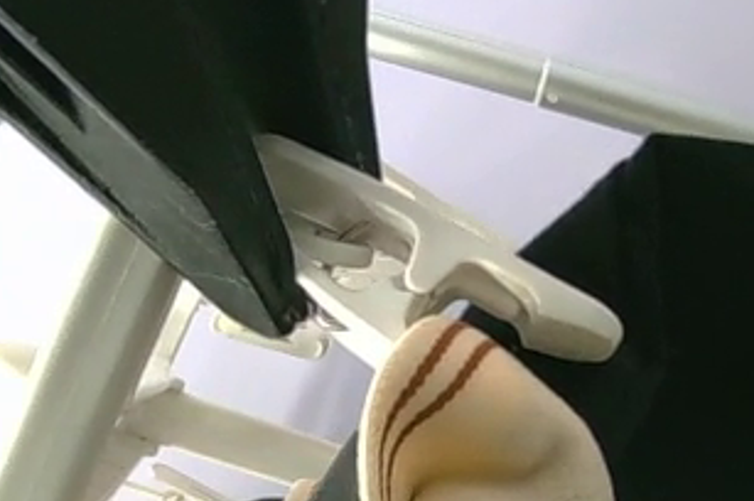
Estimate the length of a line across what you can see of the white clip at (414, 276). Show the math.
Real span: about 2.3 cm
Edge pixels: (362, 357), (458, 211)
Span in pixels = sqrt((458 - 362)^2 + (357 - 211)^2) = 175 px
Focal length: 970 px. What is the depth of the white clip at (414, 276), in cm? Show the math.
Distance from the camera = focal length * real span / span in pixels = 970 * 2.3 / 175 = 12.7 cm
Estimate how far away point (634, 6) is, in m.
0.57
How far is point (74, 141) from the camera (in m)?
0.11
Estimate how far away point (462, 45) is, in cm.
38.1
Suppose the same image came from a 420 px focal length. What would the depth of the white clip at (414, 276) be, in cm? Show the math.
Distance from the camera = focal length * real span / span in pixels = 420 * 2.3 / 175 = 5.5 cm
